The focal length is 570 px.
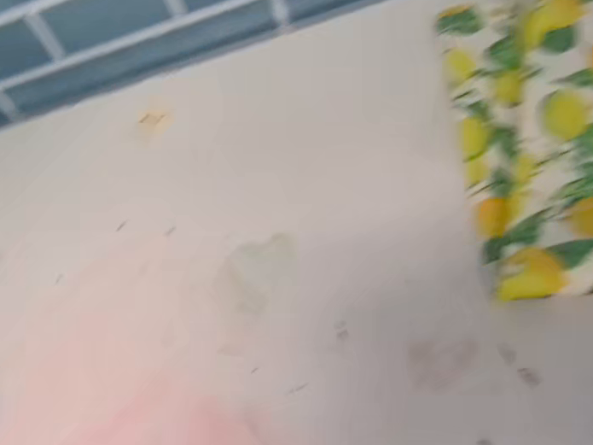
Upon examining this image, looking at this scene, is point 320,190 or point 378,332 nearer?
point 378,332

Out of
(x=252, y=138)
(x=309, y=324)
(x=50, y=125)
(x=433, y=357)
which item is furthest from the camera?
(x=50, y=125)

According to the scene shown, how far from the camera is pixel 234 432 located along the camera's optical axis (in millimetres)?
253

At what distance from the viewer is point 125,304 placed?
1.015ft

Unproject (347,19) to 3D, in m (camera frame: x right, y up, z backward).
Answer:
(0.029, 0.108, -0.381)

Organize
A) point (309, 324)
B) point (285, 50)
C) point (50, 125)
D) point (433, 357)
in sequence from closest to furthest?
point (433, 357), point (309, 324), point (285, 50), point (50, 125)

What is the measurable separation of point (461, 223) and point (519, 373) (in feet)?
0.245

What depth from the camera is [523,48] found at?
1.018 feet

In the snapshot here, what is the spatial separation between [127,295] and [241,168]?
0.093m

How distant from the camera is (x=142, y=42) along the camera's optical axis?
16.70 inches

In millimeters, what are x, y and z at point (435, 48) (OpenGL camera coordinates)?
(75, 84, -350)

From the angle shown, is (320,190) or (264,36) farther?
(264,36)

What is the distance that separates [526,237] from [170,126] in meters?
0.222

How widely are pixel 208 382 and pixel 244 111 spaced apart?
0.161 m

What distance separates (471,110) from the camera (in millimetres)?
315

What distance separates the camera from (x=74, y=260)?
0.337m

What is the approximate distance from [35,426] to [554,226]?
263 mm

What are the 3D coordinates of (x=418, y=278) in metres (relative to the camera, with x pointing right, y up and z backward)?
(0.056, -0.026, -0.275)

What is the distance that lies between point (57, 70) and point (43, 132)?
1.97 inches

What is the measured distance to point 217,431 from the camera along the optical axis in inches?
10.07

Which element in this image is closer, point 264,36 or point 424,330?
point 424,330

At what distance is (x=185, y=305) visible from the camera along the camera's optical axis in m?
0.299

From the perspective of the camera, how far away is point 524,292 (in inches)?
9.61
